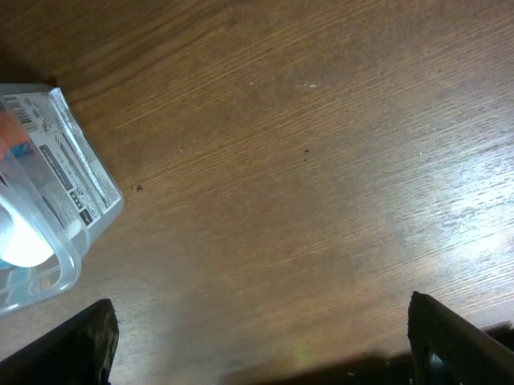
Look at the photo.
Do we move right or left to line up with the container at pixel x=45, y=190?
Left
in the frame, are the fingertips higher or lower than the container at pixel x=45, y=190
Lower
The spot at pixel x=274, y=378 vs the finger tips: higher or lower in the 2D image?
Lower
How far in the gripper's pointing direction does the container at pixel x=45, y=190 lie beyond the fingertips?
10.5 cm
